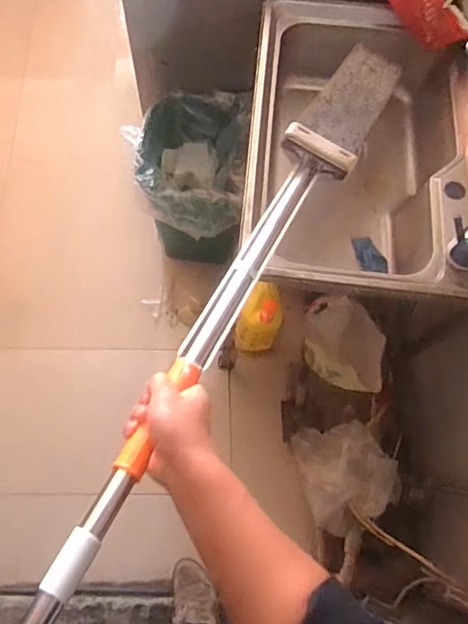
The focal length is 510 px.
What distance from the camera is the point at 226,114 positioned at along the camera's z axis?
1.415 meters

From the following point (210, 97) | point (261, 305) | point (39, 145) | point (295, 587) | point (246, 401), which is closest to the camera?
point (295, 587)

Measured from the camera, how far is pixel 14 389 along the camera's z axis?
1.554 metres

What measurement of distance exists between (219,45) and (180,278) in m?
0.704

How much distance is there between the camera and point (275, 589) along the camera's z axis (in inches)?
17.25

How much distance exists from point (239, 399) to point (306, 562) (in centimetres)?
113.0

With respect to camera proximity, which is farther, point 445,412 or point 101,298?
point 101,298

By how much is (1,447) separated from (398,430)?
3.856 ft

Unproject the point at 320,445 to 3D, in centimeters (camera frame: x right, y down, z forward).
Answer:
(23.7, 37.1, 147.1)

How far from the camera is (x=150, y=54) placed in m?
1.270

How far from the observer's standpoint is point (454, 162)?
104.1cm

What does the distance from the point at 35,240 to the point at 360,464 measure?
1236 millimetres

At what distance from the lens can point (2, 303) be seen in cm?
165.0

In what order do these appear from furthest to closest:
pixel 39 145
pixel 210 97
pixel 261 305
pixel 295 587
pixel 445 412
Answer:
pixel 39 145 → pixel 210 97 → pixel 445 412 → pixel 261 305 → pixel 295 587

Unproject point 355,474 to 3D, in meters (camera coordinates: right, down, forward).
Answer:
(0.291, 0.393, 1.284)

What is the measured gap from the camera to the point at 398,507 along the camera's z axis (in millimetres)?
1389

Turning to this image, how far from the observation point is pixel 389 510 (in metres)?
1.404

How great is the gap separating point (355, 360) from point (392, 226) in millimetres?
354

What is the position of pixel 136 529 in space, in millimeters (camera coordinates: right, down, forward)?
(-274, 597, 1413)

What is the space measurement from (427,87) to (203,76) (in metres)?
0.563

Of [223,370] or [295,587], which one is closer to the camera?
[295,587]

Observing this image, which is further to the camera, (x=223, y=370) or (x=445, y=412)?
(x=223, y=370)

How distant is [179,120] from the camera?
56.67 inches
